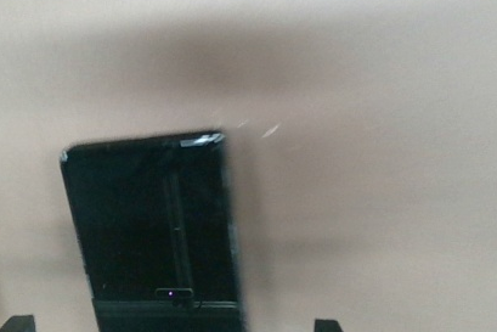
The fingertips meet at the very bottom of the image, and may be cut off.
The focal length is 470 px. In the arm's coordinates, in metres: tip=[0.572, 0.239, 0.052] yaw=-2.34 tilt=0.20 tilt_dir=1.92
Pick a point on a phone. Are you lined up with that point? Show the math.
Phone: pixel (164, 279)
Where the gripper would land: (194, 263)
Error right in the image ≈ -0.014 m
Error up in the image ≈ -0.009 m
Image right, in the arm's axes = (cos(yaw), sin(yaw)) = (cos(-2.34), sin(-2.34)) = (-0.696, -0.718)
Image up, in the arm's axes = (-sin(yaw), cos(yaw)) = (0.718, -0.696)
Move = error right · image right + error up · image up = -0.014 · (-0.696, -0.718) + (-0.009) · (0.718, -0.696) = (0.003, 0.016) m
Goal = tip + move = (0.572, 0.239) + (0.003, 0.016) = (0.575, 0.255) m
Length of the move = √(0.003² + 0.016²) = 0.016 m
Lined up (within 0.02 m)? 0.016 < 0.02, so yes
